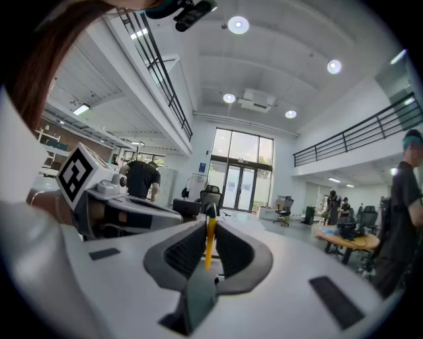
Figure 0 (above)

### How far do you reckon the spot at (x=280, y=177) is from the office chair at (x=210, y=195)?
4.09 m

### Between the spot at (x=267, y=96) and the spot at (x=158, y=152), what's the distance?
5.41 m

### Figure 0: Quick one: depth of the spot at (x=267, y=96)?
3.21 m

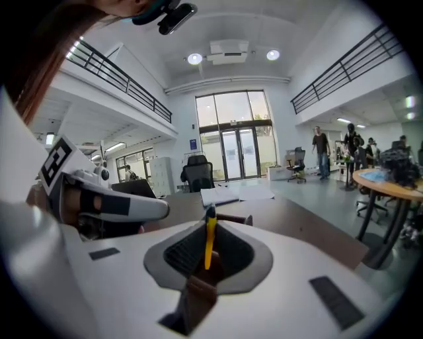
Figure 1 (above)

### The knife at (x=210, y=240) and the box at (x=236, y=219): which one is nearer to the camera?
The knife

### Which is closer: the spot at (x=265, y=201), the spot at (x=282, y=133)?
The spot at (x=265, y=201)

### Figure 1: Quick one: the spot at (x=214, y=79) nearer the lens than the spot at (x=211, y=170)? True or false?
False

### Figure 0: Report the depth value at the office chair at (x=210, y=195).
1.97 m

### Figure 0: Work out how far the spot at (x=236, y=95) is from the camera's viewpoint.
3.80 m

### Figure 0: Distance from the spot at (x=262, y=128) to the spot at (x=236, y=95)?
2.02 m

